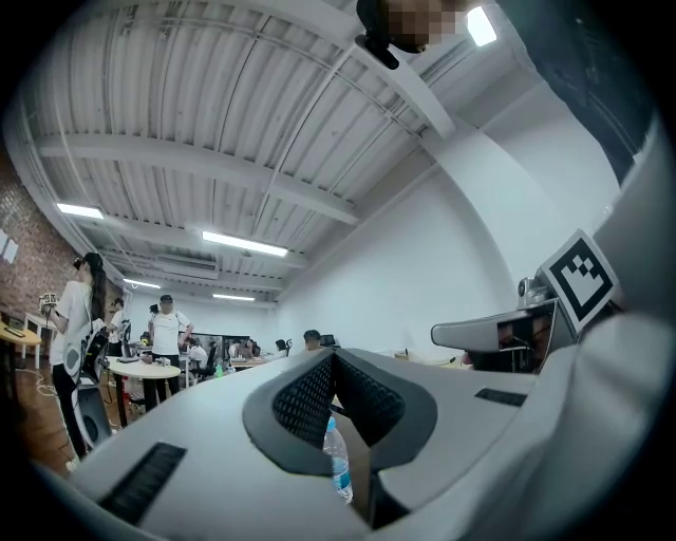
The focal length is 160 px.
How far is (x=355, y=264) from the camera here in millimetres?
2569

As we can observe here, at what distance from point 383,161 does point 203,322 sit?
611.7cm

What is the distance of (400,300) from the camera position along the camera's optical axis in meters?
1.83

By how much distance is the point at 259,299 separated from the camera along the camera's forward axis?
16.791 ft

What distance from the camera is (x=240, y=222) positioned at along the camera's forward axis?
8.226 feet

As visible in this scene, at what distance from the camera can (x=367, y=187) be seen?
2.27 metres

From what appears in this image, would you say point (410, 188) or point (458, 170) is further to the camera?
point (410, 188)

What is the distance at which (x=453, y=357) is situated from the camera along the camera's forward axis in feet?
3.68

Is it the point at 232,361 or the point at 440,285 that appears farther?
the point at 232,361

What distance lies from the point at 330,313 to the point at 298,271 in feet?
5.69

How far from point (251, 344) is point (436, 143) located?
542.8 cm

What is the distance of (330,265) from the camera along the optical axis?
3144 millimetres

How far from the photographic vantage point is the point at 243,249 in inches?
94.93

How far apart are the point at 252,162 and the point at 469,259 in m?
2.64

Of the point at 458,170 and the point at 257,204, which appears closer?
the point at 458,170

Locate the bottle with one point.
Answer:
(339, 464)

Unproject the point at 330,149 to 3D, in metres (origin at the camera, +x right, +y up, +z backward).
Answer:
(-0.086, 1.433, -1.672)

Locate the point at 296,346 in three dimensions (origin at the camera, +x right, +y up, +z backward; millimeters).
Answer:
(-1068, -2054, -3854)
